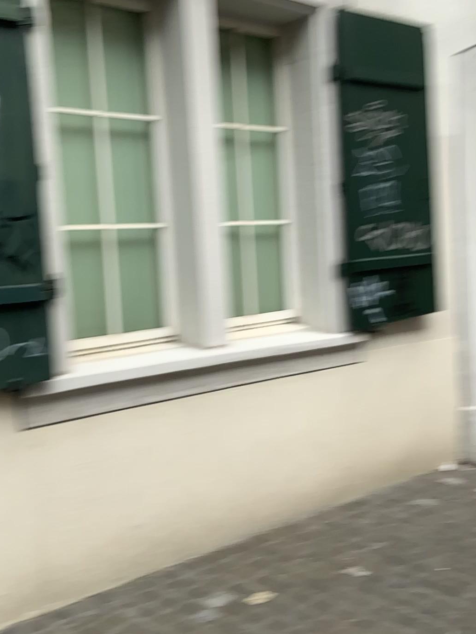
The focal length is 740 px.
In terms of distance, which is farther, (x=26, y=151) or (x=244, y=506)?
(x=244, y=506)

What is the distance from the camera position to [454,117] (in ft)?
14.6

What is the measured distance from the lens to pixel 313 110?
380cm

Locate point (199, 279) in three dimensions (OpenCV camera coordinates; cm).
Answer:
(-18, -17, 336)

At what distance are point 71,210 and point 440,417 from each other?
2.59 metres

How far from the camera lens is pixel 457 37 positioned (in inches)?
173

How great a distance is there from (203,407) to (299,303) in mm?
965

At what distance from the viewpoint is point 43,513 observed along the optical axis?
2.84 m

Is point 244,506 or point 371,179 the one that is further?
point 371,179

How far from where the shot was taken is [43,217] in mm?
2689

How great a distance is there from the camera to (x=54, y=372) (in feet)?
9.26

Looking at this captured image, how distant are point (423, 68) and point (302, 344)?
1.83 meters

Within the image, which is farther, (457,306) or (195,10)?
(457,306)

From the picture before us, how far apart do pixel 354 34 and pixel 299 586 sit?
8.90 ft

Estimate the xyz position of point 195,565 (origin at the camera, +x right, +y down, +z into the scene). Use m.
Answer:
(-0.18, 1.06, 3.19)

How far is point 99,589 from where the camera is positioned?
2.98 metres

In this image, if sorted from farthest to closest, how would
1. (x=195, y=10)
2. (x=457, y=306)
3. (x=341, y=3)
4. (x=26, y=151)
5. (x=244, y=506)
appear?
1. (x=457, y=306)
2. (x=341, y=3)
3. (x=244, y=506)
4. (x=195, y=10)
5. (x=26, y=151)

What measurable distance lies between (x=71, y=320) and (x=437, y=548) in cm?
193

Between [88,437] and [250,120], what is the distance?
1.91 m

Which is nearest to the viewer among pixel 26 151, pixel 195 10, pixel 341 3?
pixel 26 151

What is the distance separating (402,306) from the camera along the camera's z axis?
4.10m

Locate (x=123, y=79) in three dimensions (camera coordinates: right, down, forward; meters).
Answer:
(-0.53, -1.10, 3.37)

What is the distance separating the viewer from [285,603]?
286cm
